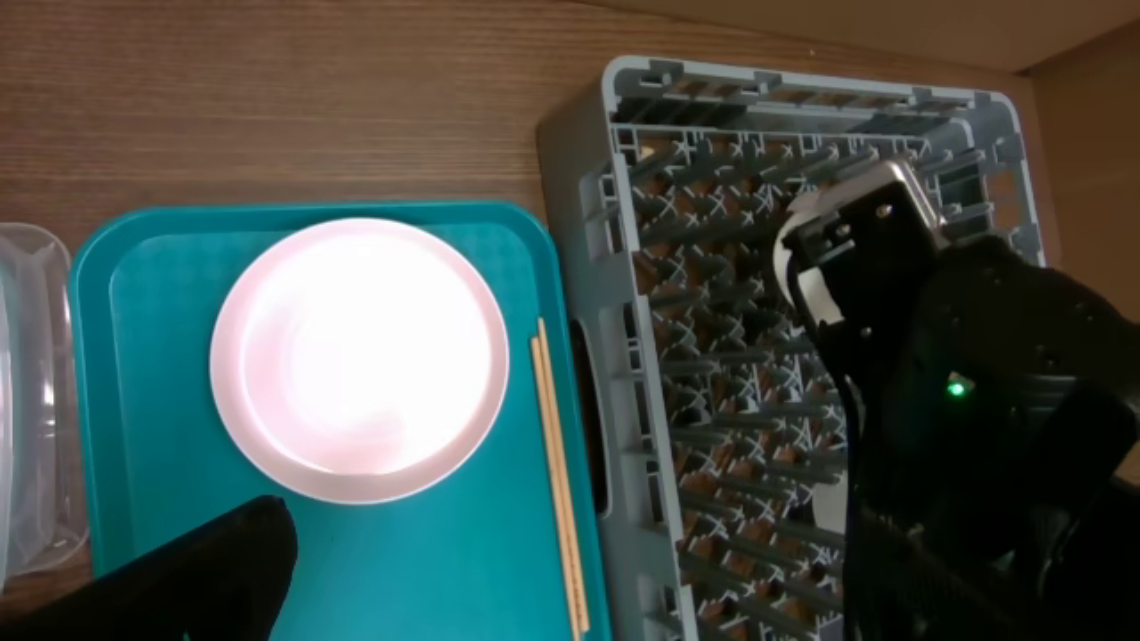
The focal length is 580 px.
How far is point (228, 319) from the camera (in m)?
0.353
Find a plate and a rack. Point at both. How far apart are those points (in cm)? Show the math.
Plate: at (358, 358), depth ≈ 39.1 cm
Rack: at (713, 214), depth ≈ 51.2 cm
Offset across the image ≈ 29.4 cm
Depth offset = 51.2 - 39.1 = 12.1 cm
Distance = √(offset across the image² + depth offset²) = √(29.4² + 12.1²) = 31.8 cm
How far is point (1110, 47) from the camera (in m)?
0.715
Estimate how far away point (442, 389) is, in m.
0.410
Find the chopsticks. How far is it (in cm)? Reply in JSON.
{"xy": [556, 481], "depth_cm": 43.9}
